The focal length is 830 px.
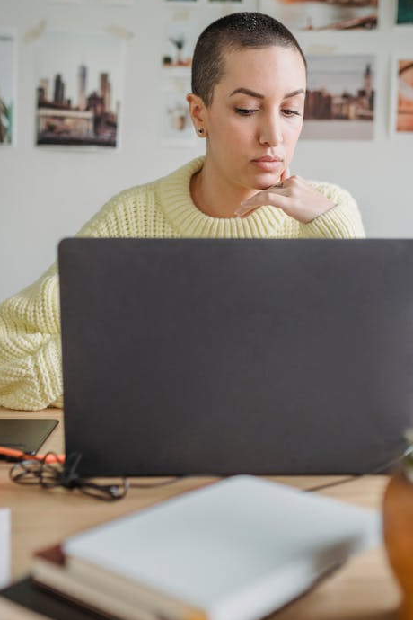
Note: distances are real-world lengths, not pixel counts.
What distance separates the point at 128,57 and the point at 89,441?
2.06 m

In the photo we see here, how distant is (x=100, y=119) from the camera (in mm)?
2722

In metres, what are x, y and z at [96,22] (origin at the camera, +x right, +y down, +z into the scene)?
(-0.36, -0.94, 2.69)

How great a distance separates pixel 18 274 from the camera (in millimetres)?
2799

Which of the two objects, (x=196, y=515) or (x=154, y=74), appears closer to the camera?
(x=196, y=515)

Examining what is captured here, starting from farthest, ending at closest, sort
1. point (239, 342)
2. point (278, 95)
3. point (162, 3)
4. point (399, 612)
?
point (162, 3), point (278, 95), point (239, 342), point (399, 612)

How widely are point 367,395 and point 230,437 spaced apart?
15 cm

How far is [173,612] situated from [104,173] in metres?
2.33

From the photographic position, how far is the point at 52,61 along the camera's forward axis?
2.71m

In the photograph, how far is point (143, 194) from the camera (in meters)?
1.74

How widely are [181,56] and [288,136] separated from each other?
1.30m

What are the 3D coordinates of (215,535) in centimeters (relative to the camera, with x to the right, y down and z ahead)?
(1, 17, 62)

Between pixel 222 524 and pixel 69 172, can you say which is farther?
pixel 69 172

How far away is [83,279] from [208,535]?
33 centimetres

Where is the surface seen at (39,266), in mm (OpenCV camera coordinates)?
(-562, -147, 2799)

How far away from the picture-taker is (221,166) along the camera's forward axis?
5.31 feet

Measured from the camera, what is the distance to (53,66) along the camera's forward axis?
2.71 m

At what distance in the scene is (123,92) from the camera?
8.91 feet

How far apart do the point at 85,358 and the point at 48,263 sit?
78.6 inches

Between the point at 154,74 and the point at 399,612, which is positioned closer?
the point at 399,612

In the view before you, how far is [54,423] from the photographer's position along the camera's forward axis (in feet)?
3.97

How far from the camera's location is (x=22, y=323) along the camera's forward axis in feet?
4.71

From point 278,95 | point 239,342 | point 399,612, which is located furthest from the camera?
point 278,95
